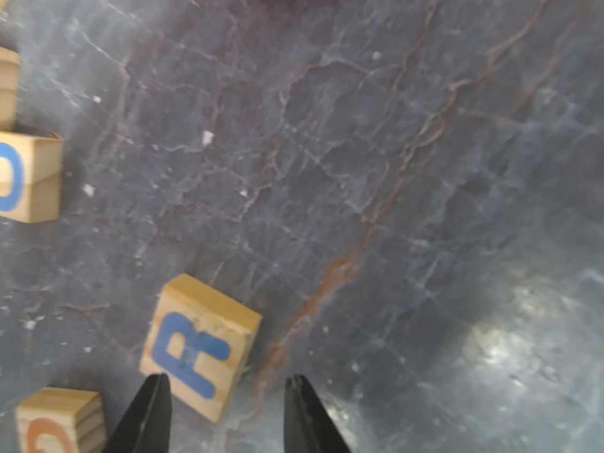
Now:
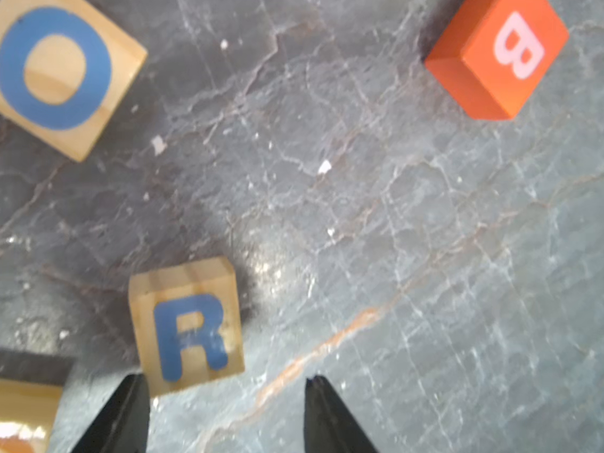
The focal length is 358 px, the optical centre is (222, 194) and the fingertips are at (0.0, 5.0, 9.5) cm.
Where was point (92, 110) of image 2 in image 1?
[21, 188]
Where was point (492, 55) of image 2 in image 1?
out of view
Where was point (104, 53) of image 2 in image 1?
[16, 154]
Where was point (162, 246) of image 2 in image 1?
[118, 262]
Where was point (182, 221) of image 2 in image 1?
[122, 238]
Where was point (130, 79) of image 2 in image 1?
[45, 159]
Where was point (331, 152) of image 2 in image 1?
[206, 121]
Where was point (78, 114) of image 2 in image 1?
[17, 195]
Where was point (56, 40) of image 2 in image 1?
out of view
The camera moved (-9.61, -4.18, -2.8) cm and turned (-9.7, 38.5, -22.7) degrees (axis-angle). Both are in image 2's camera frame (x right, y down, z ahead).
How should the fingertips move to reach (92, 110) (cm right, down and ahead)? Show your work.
Same point in image 1: (21, 188)
Lens distortion: small
Corrected for the turn = (21, 188) rotated by (9.7, -38.5, 22.7) degrees = (-608, -204)
Parallax in x = -608 - 92 = -700 px
Pixels from centre = -608 - 222 = -830 px
Depth = (focal length × move right - pixels from centre × move ahead) / parallax = (358 × (-9.61) - (-830) × (-2.8)) / (-700) = (-3440.38 - 2324) / (-700) = -5764.38 / (-700) = 8.2 cm
Right of the camera = (x - centre x) × depth / focal length = (92 - 222) × 8.2 / 358 = -3.0 cm
Down from the camera = (y - centre y) × depth / focal length = (110 - 194) × 8.2 / 358 = -1.9 cm
From the fingertips = (right, down, depth) - fingertips = (-3.0, -1.9, 8.2) - (0.0, 5.0, 9.5) = (-3.0, -6.9, -1.3) cm
Would the fingertips close on that exact spot? no
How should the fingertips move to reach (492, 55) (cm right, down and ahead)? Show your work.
Same point in image 1: out of view, so can't triangulate
Depth ≈ 10.4 cm
Right of the camera ≈ 7.9 cm
Down from the camera ≈ -3.8 cm
From the fingertips = (right, down, depth) - fingertips = (7.9, -3.8, 10.4) - (0.0, 5.0, 9.5) = (7.9, -8.8, 0.9) cm
Would the fingertips close on that exact spot? no
